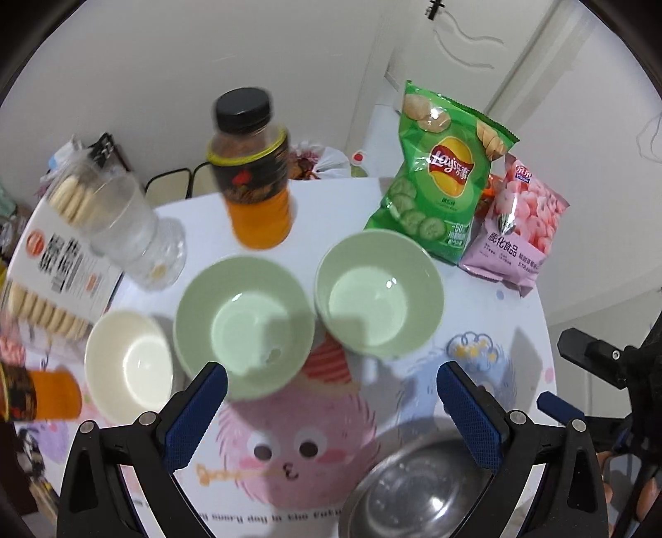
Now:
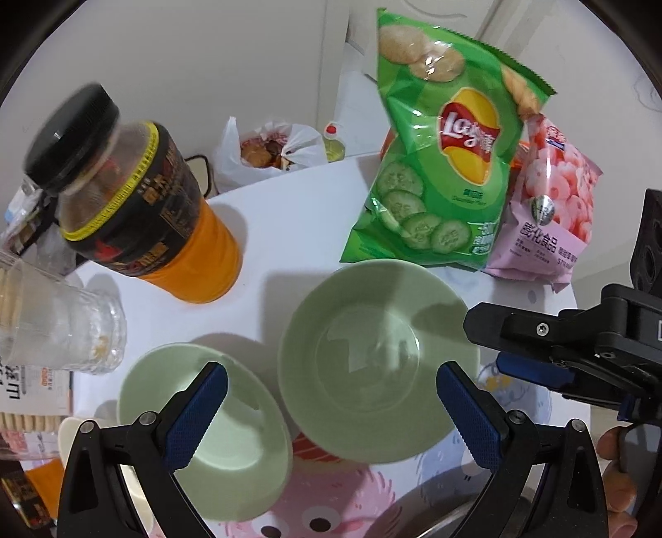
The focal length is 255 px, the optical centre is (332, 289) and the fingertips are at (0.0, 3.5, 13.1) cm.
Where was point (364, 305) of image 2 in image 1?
[371, 265]
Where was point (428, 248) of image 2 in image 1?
[417, 235]
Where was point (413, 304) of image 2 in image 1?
[405, 270]
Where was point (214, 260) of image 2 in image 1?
[280, 216]
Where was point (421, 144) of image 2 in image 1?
[417, 167]
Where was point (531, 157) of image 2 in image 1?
[502, 187]
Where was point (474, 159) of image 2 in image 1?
[450, 180]
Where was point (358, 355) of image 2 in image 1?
[361, 302]
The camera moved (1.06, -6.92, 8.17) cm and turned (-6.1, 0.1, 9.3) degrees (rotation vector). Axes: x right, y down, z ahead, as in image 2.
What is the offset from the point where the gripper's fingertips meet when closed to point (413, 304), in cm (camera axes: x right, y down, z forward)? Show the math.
In image 1: (405, 270)
Lens distortion: small
Corrected for the turn = (405, 270) rotated by (6.1, -0.1, -9.3) degrees = (399, 231)
Parallax in y = 231 - 304 = -73 px
Pixels from centre = 231 - 289 = -58 px
Depth = (focal length * move down - pixels from centre * move ahead) / parallax = (255 * (-6.92) - (-58) * 8.17) / (-73) = (-1764.6 - (-473.86)) / (-73) = -1290.74 / (-73) = 17.7 cm
Right of the camera ≈ 5.8 cm
Down from the camera ≈ 1.0 cm
From the fingertips = (right, down, depth) - fingertips = (5.8, 1.0, 17.7) - (0.0, 3.5, 13.1) = (5.8, -2.5, 4.6) cm
Would the fingertips close on that exact spot? no
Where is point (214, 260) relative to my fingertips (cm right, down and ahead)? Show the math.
In image 1: (280, 216)
Lens distortion: small
Corrected for the turn = (280, 216) rotated by (6.1, -0.1, -9.3) degrees = (264, 196)
Parallax in y = 196 - 260 = -64 px
Pixels from centre = 196 - 289 = -93 px
Depth = (focal length * move down - pixels from centre * move ahead) / parallax = (255 * (-6.92) - (-93) * 8.17) / (-64) = (-1764.6 - (-759.81)) / (-64) = -1004.79 / (-64) = 15.7 cm
Right of the camera ≈ -7.8 cm
Down from the camera ≈ -1.9 cm
From the fingertips = (right, down, depth) - fingertips = (-7.8, -1.9, 15.7) - (0.0, 3.5, 13.1) = (-7.8, -5.4, 2.6) cm
Would the fingertips close on that exact spot? no
